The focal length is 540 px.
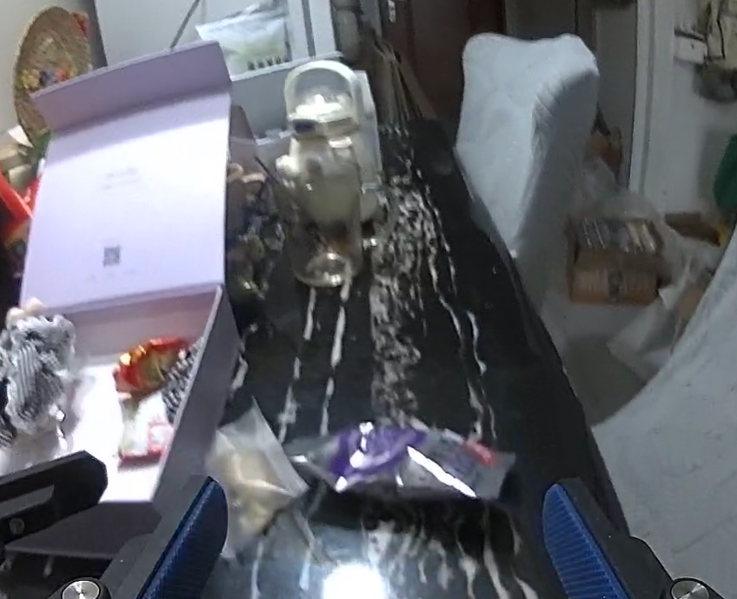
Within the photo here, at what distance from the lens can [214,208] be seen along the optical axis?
0.46m

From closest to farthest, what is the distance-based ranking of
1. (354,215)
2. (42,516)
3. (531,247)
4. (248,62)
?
(42,516) → (354,215) → (531,247) → (248,62)

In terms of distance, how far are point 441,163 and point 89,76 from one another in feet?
1.79

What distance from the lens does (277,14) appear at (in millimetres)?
762

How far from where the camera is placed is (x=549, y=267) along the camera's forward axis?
26.20 inches

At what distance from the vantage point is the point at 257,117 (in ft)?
2.21

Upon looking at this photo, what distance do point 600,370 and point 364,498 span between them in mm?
1338

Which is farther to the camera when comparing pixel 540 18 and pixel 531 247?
pixel 540 18

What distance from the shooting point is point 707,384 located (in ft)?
1.50

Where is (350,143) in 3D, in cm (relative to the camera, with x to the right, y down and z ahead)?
(-2.0, -17.5, 57.9)

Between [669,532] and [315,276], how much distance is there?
44.4 cm

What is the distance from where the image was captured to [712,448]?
0.42 meters

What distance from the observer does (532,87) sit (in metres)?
0.68

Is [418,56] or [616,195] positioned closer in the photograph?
[616,195]

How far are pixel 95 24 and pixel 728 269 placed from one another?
130.6cm

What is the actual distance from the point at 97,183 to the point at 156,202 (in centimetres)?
8.2

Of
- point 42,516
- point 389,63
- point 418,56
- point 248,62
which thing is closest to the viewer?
point 42,516

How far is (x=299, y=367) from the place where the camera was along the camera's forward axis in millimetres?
432

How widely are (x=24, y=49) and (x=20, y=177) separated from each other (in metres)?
0.21

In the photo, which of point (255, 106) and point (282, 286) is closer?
point (282, 286)

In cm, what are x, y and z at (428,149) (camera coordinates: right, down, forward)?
(10.3, -26.0, 89.9)

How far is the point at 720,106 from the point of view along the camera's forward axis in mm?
1666

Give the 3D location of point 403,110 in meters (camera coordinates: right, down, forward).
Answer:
(0.076, -0.424, 1.145)
